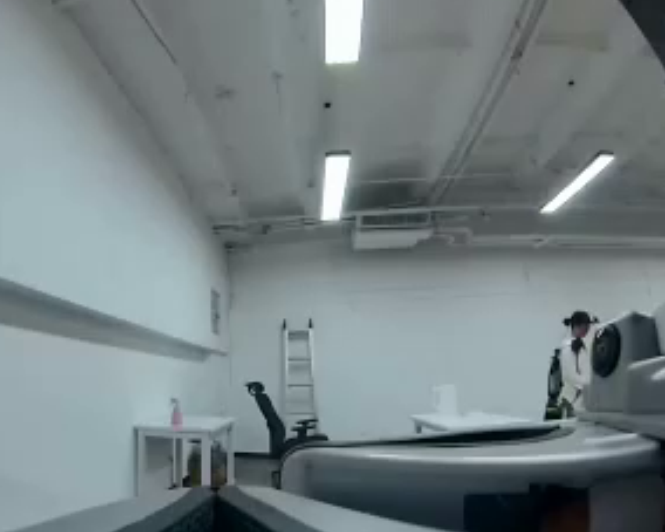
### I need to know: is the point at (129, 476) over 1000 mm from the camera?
yes

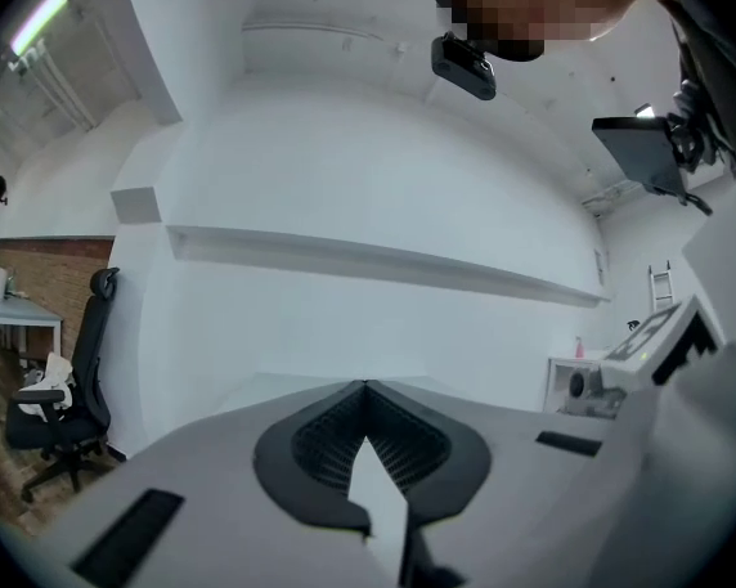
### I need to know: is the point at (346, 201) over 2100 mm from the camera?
no

